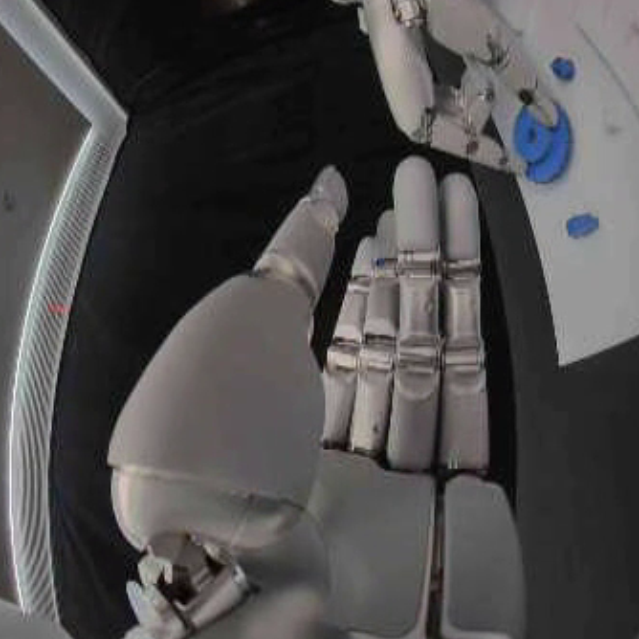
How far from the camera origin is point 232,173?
2.512ft

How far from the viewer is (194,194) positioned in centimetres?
79.4

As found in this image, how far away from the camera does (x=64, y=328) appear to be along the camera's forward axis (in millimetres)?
854

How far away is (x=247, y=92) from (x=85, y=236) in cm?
99.9

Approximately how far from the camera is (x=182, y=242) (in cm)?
75.8

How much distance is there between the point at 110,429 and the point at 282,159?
92.7cm

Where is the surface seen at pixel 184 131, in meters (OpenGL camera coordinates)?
(-0.575, 0.652, -0.908)

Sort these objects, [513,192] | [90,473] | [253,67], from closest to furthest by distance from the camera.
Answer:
[513,192] < [90,473] < [253,67]

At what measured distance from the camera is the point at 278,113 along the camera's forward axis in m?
0.77

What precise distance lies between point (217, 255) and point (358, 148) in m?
0.47

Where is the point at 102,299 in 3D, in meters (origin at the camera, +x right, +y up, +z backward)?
(-0.873, 0.053, -0.820)

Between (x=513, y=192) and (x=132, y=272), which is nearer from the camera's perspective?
(x=513, y=192)

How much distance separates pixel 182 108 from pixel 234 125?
431 mm

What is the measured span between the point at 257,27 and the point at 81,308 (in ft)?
4.28

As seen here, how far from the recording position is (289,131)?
2.431ft

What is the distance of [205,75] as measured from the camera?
0.98 metres

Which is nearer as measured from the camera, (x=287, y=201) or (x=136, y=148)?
(x=287, y=201)

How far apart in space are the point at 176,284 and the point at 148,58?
1.11 m

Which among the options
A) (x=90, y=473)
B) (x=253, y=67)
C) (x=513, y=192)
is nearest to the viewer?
(x=513, y=192)

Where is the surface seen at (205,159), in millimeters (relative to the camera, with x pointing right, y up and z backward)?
(-411, 468, -820)

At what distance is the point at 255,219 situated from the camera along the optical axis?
0.70 m

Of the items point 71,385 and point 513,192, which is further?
point 71,385

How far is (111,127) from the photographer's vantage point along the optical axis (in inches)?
41.51
